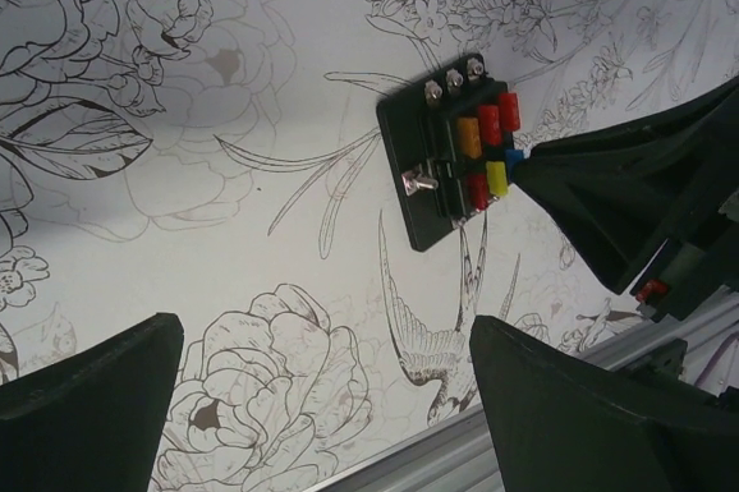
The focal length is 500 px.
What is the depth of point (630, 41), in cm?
33.6
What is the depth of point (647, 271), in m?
0.205
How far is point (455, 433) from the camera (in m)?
0.357
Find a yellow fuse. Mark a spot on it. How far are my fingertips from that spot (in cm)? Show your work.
Where the fingertips would meet: pixel (309, 324), depth ~ 15.0 cm
Yellow fuse: pixel (496, 169), depth ~ 25.2 cm
Ahead = object depth - fingertip depth = 25.2 - 15.0 = 10.2 cm
Right of the fingertips ~ 9.0 cm
Down from the fingertips ~ -6.6 cm
Straight-line distance = sqrt(ahead**2 + right**2 + down**2) = sqrt(10.2**2 + 9.0**2 + (-6.6)**2) = 15.1 cm
